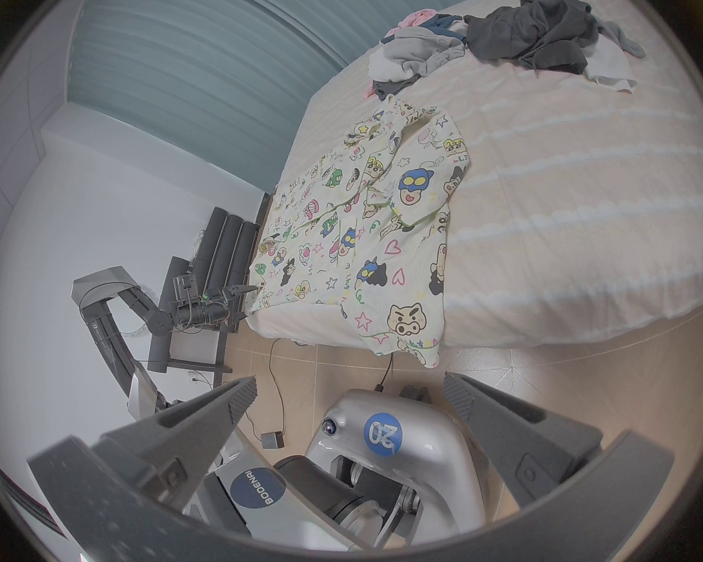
(1) Range to the point at (311, 275)?
Solution: 0.384 m
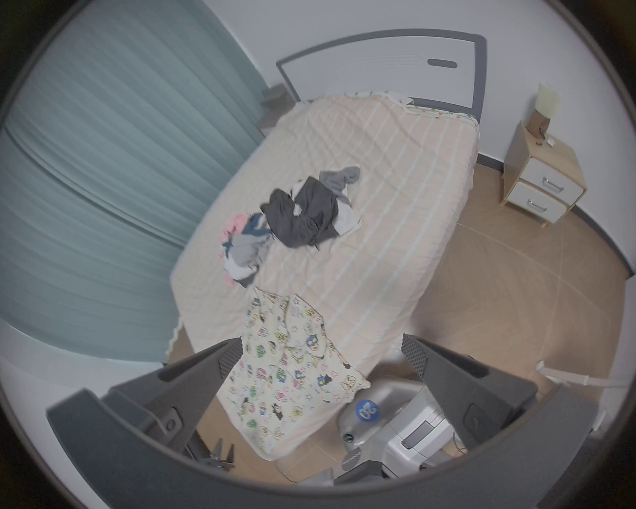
(2) Range to the point at (391, 234)?
Solution: 0.562 m
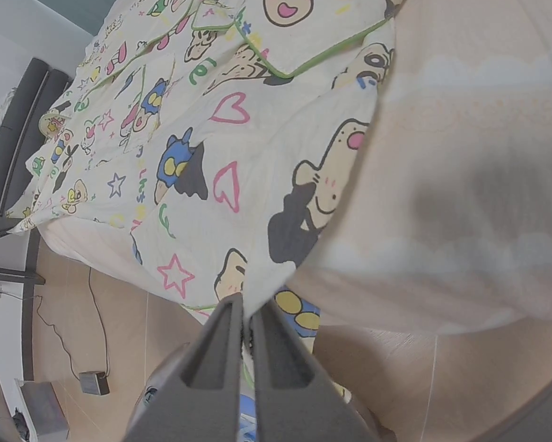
(3) Range to the point at (397, 60)?
Solution: 0.096 m
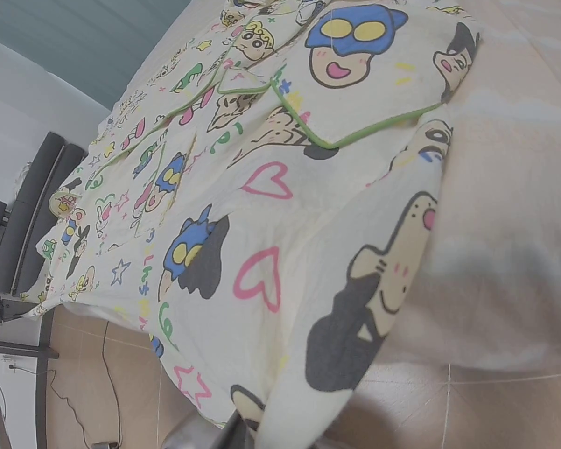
(4) Range to the point at (385, 378)?
Solution: 0.400 m
